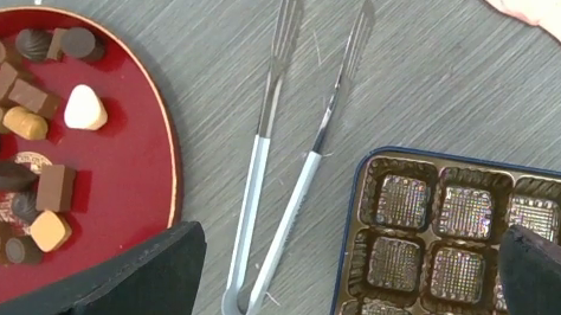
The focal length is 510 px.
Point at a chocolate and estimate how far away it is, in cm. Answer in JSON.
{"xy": [82, 46], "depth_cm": 40.2}
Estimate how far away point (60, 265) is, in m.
0.40
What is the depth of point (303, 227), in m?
0.37
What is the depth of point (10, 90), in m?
0.41
